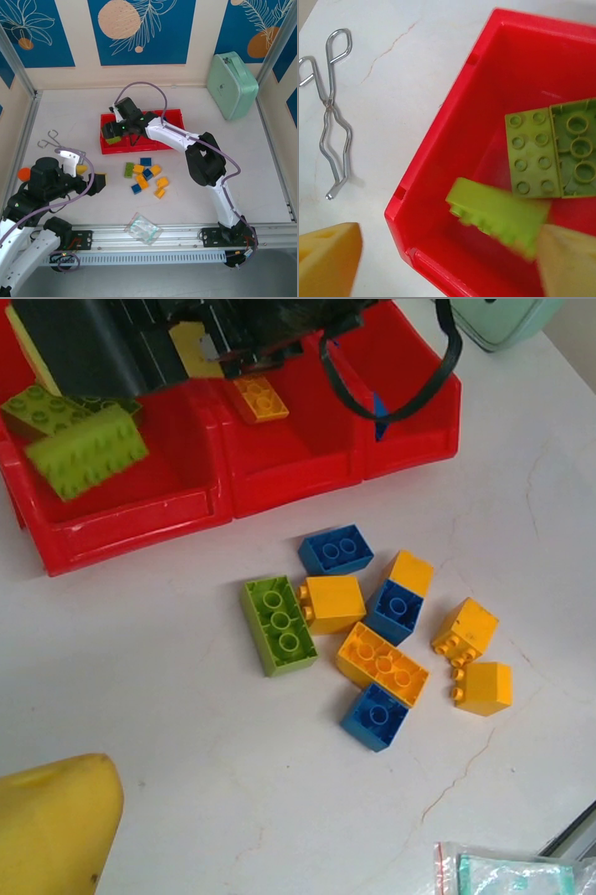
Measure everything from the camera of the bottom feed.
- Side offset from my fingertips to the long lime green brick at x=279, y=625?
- left: 5.4 cm
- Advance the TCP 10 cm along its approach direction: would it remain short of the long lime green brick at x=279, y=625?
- yes
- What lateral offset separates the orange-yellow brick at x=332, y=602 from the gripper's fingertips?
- left: 1.9 cm
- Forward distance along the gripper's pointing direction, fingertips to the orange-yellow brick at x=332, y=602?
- approx. 23.2 cm
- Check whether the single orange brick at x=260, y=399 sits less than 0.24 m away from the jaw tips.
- no
